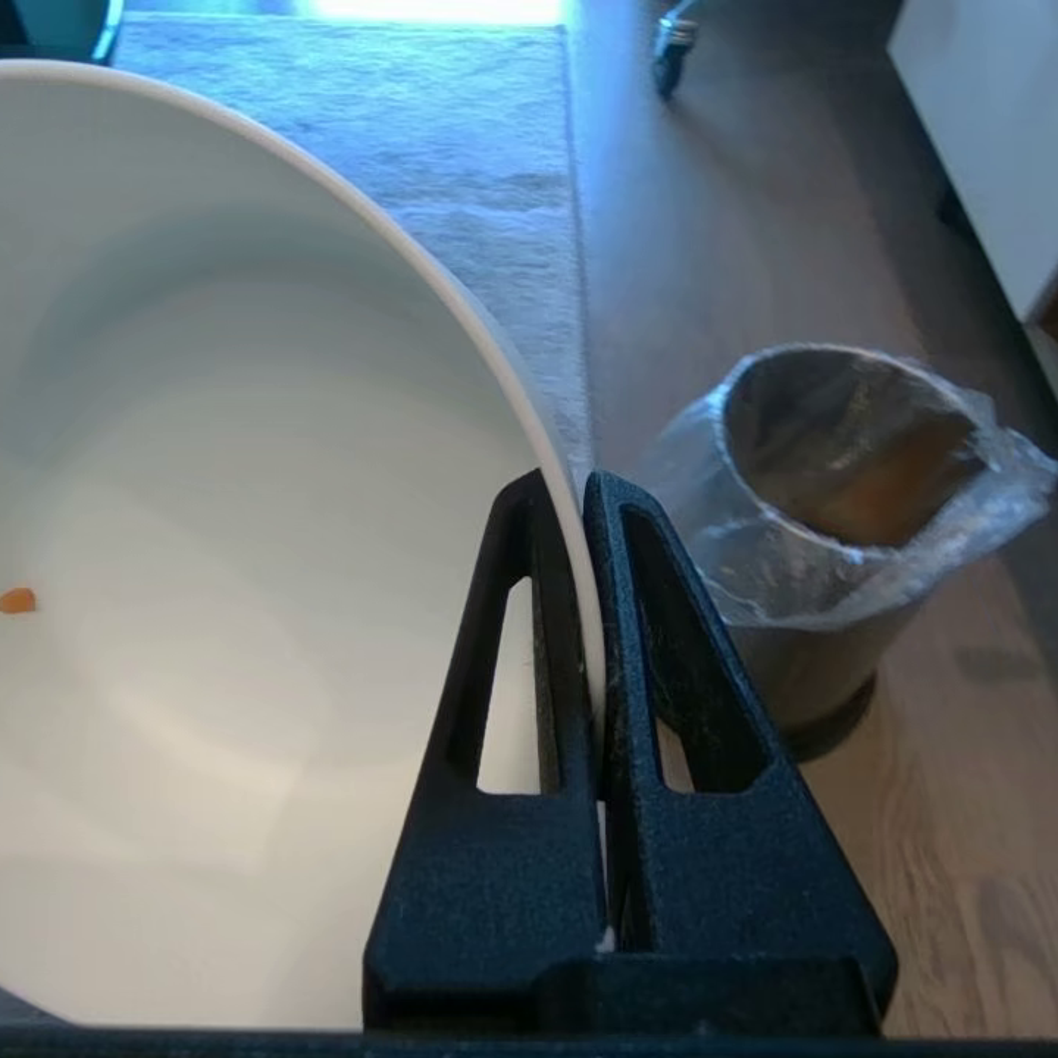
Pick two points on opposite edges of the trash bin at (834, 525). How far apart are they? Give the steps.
Real size ≈ 20.6 cm
Opposite edges: (695, 401), (919, 600)
Size in pixels = sqrt((919 - 695)^2 + (600 - 401)^2) = 300 px
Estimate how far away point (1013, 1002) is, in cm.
72.9
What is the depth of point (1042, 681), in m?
0.895
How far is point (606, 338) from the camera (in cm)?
118.2
